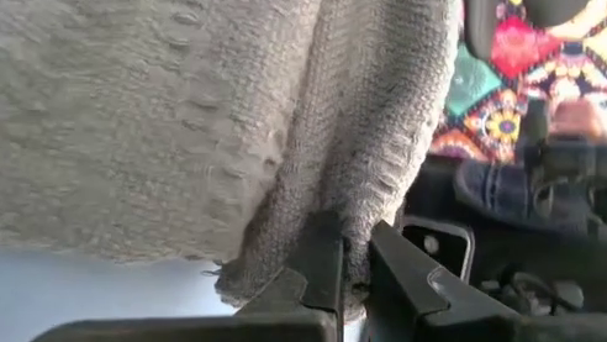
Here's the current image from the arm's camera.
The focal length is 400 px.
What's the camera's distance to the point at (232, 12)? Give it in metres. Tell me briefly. 0.106 m or so.
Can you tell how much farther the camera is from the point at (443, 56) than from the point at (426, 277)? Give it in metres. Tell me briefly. Close to 0.039 m.
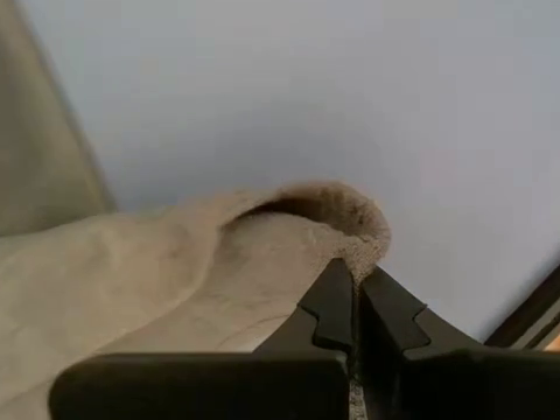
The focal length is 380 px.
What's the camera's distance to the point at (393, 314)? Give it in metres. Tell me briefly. 0.069 m or so.
